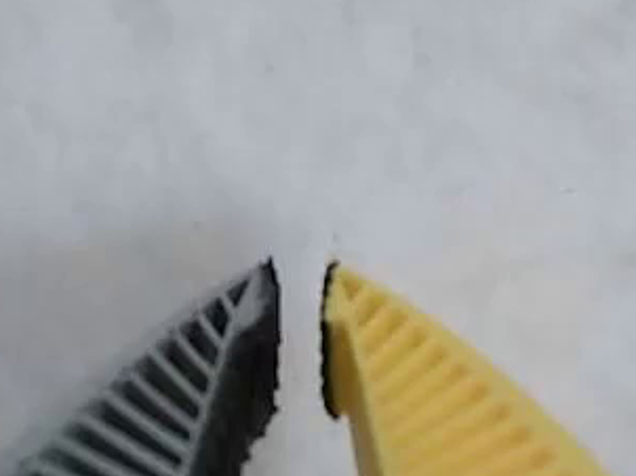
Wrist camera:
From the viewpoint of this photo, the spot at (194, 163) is 18.6 cm away.
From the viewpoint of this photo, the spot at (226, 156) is 18.6 cm away.
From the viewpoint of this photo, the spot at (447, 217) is 18.4 cm away.
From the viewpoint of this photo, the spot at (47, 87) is 18.8 cm away.
